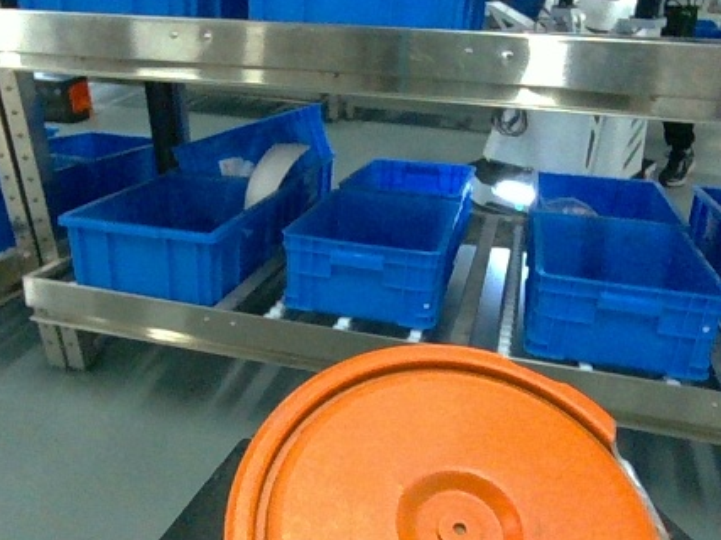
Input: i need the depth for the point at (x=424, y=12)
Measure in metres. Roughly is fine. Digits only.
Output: 1.04
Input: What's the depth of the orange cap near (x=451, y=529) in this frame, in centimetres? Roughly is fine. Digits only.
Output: 7
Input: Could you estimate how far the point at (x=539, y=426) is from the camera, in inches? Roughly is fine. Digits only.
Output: 3
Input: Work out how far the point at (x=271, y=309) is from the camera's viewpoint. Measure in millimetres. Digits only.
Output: 1438
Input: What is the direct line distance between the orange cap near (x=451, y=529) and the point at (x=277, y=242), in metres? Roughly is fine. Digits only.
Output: 1.71
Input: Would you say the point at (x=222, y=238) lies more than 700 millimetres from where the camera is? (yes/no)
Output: yes
